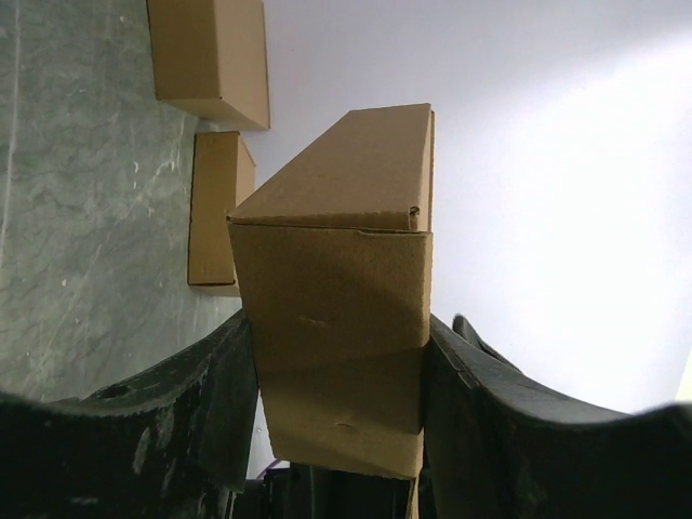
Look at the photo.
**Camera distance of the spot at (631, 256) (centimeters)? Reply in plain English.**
The camera is separated from the spot at (631, 256) by 70.7 centimeters.

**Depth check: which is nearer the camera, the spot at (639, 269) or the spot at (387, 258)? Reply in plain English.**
When the spot at (639, 269) and the spot at (387, 258) are compared by distance to the camera, the closer is the spot at (387, 258).

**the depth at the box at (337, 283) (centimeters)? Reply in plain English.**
The depth of the box at (337, 283) is 10.9 centimeters.

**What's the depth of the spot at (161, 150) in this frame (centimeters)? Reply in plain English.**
Relative to the camera, the spot at (161, 150) sits at a depth of 40.1 centimeters.

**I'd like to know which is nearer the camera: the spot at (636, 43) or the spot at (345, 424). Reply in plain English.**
The nearer to the camera, of the spot at (636, 43) and the spot at (345, 424), is the spot at (345, 424).

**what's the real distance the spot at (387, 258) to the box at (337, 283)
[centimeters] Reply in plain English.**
The distance from the spot at (387, 258) to the box at (337, 283) is 1.5 centimeters.

